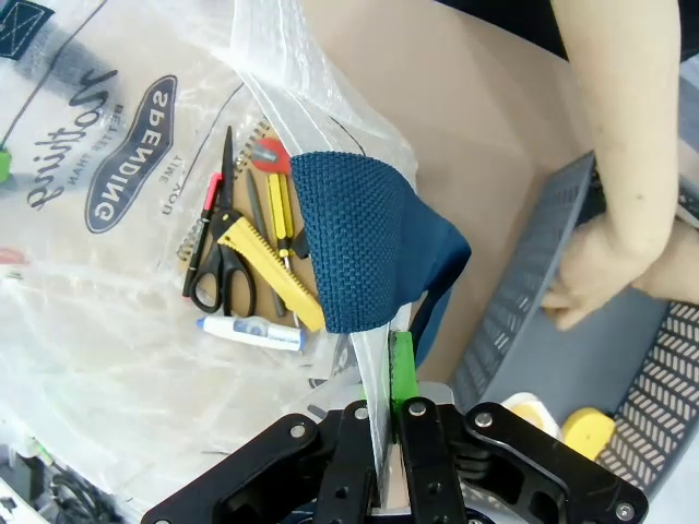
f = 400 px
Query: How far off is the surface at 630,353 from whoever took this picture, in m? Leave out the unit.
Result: 0.353
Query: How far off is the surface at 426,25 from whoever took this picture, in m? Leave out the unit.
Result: 0.348
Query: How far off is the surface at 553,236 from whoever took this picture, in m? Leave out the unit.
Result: 0.265
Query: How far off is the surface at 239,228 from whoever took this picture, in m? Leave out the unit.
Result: 0.344
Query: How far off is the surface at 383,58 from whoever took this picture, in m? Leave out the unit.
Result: 0.356
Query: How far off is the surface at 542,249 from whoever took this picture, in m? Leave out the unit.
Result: 0.279
